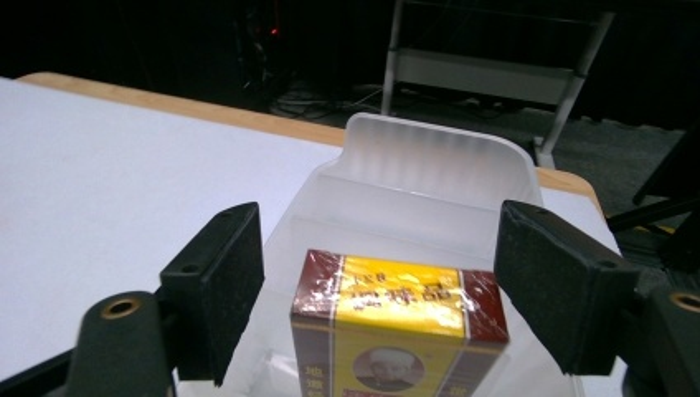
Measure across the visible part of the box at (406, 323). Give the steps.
True size ≈ 5.7 cm
Opposite edges: (293, 323), (504, 323)
Size in the image = 504 − 293 = 211 px
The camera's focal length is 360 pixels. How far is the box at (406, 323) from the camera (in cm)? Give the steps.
Depth = focal length × true size ÷ size in the image = 360 × 5.7 ÷ 211 = 9.7 cm
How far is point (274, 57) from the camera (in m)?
1.931
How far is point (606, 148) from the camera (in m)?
1.838
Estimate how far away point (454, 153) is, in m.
0.253
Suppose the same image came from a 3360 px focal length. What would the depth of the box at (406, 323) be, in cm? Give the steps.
Depth = focal length × true size ÷ size in the image = 3360 × 5.7 ÷ 211 = 90.8 cm
